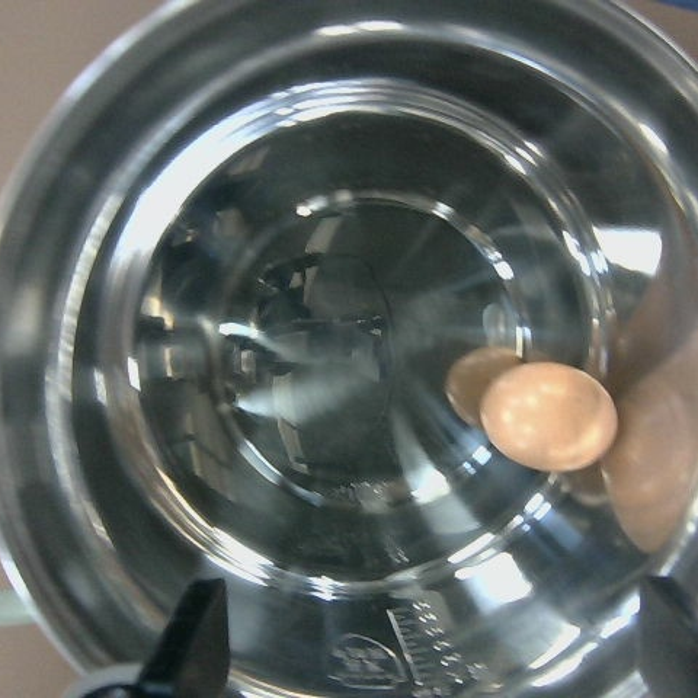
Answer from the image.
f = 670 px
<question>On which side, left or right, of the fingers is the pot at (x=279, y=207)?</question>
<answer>left</answer>
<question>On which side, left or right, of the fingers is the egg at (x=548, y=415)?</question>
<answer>right</answer>
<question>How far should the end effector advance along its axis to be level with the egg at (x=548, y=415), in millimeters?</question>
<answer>89 mm</answer>
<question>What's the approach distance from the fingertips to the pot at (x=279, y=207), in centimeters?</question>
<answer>11.1 cm</answer>
